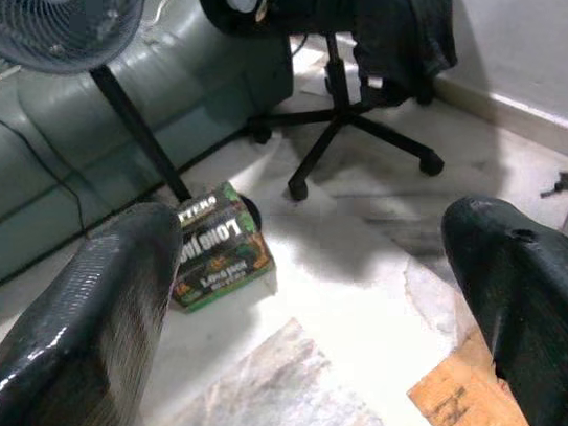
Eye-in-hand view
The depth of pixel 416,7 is 0.706 m.
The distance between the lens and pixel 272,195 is 1.160 m.
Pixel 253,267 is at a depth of 0.955 m.
